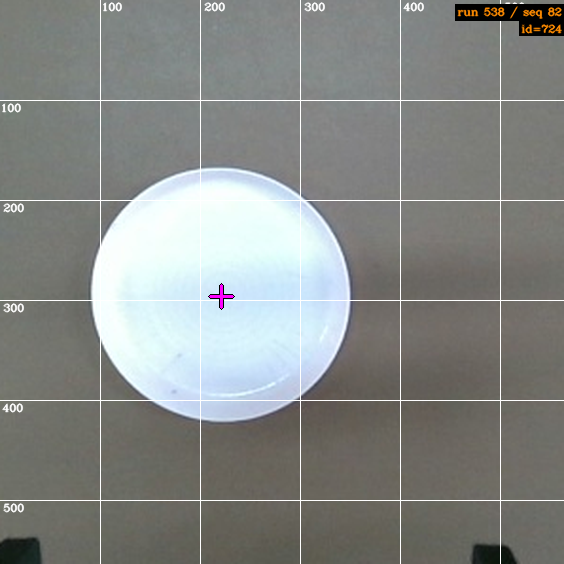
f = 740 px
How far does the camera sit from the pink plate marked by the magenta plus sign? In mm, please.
about 542 mm
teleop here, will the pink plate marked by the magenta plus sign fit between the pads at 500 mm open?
yes
